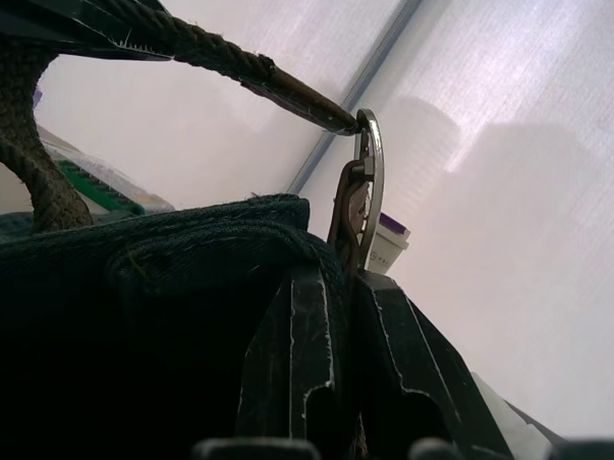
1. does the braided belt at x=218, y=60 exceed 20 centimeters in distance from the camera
no
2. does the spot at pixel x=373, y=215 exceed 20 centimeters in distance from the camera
no
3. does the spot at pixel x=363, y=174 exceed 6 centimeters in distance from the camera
yes
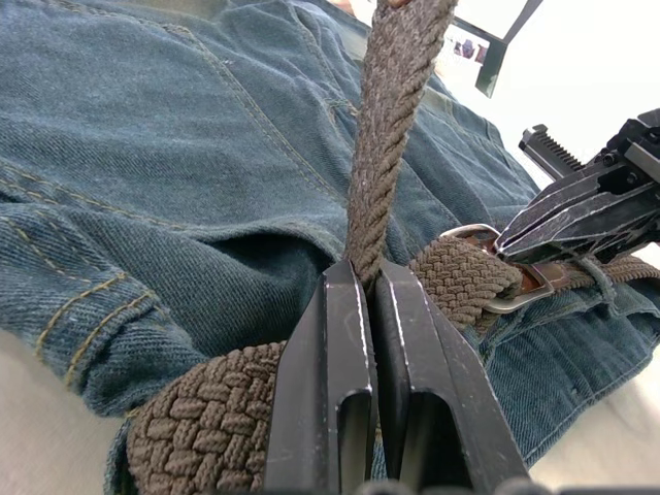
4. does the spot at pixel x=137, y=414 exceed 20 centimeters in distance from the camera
no
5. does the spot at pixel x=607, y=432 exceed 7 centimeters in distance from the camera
yes
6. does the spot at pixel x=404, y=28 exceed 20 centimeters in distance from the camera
no
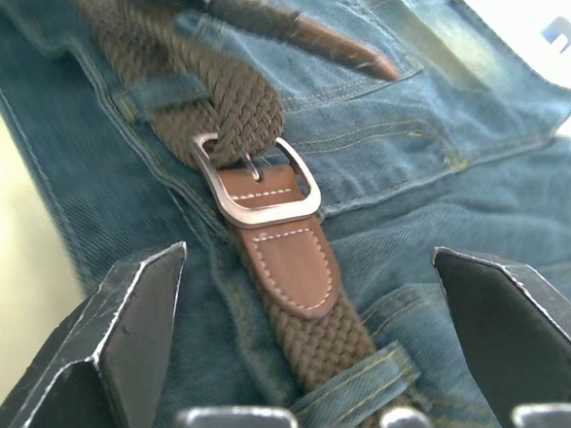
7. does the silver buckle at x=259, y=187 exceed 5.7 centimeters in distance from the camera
yes
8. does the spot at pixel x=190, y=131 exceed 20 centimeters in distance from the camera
no
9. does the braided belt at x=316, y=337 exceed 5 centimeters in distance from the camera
yes
